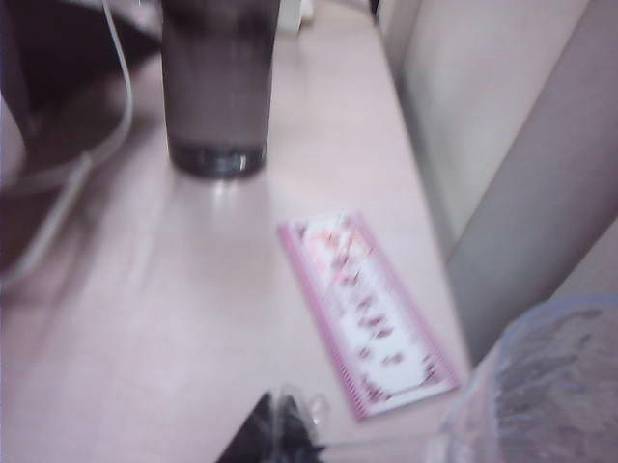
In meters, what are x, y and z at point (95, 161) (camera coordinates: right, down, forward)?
(-0.154, -0.049, 0.305)

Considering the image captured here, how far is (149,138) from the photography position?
0.335 m

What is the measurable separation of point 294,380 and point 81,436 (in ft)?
0.305

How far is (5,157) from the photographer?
0.178 m

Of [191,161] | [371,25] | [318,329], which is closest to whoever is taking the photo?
[318,329]

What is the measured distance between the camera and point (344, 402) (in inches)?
8.28

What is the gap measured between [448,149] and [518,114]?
0.104 meters

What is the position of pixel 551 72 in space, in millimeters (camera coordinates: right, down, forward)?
(135, -92, 253)

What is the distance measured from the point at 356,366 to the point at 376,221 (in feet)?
0.379

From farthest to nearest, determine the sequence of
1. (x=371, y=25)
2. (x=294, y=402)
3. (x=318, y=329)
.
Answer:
(x=371, y=25) > (x=318, y=329) > (x=294, y=402)

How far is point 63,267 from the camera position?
0.240m

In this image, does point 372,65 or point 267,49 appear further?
point 372,65

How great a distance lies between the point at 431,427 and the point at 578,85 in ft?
0.689

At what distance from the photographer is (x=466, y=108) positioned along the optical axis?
0.357m

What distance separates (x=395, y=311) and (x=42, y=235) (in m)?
0.185

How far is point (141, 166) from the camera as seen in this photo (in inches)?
12.19

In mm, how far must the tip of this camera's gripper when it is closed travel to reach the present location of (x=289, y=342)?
135

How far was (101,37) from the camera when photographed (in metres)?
0.285

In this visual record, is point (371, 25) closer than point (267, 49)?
No

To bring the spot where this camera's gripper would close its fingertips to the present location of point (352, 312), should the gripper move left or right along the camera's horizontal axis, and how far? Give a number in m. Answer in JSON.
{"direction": "right", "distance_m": 0.029}

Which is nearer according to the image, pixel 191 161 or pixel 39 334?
pixel 39 334

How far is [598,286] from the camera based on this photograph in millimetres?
295

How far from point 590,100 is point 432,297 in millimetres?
151

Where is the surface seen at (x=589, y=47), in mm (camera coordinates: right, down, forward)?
(150, -102, 243)

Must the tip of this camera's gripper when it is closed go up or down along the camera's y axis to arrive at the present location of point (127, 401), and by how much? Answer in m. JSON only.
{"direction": "down", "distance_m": 0.037}

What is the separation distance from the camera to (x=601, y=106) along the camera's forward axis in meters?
0.265

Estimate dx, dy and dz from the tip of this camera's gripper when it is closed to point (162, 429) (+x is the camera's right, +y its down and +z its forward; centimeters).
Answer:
(-5.7, 4.7, 9.5)
